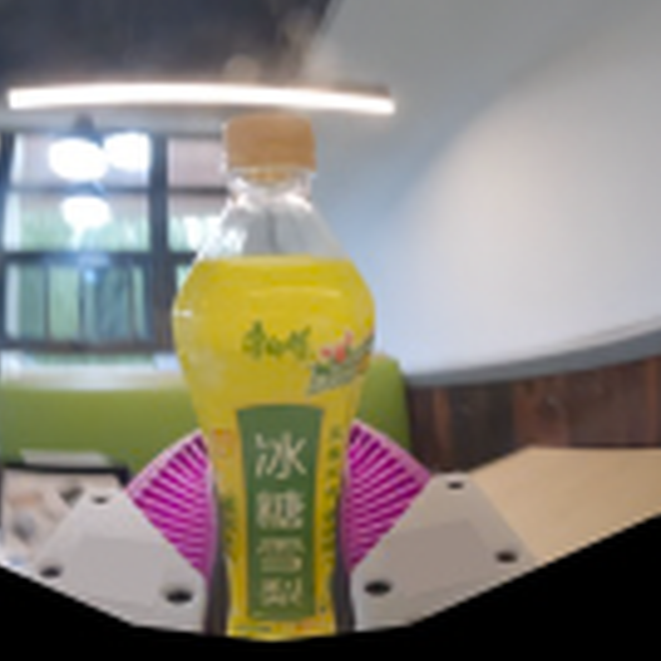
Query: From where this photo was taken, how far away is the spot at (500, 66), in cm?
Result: Close to 104.9 cm.
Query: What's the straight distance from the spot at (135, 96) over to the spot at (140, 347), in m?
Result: ~2.139 m
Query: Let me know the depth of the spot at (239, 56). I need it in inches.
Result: Its depth is about 96.2 in.
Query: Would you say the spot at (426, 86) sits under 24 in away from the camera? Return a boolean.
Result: false
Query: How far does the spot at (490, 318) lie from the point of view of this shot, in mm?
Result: The depth is 1291 mm.
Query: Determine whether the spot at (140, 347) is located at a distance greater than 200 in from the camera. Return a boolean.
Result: false
